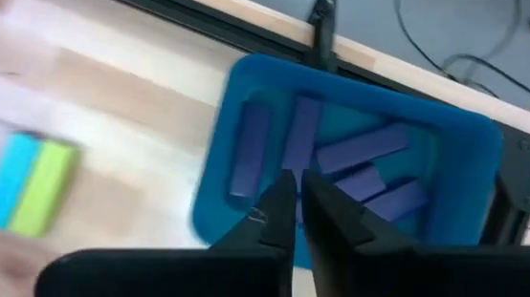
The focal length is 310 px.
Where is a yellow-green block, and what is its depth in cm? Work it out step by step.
Pixel: (27, 187)
Edges: (26, 235), (62, 144)
Apparent size = √((62 − 26)² + (235 − 144)²) = 98 px
Physical size ≈ 7.2 cm
Distance from the camera = focal length × physical size ÷ apparent size = 310 × 7.2 ÷ 98 = 22.8 cm
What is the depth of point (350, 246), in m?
0.064
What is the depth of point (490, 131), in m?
0.201
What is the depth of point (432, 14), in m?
1.133
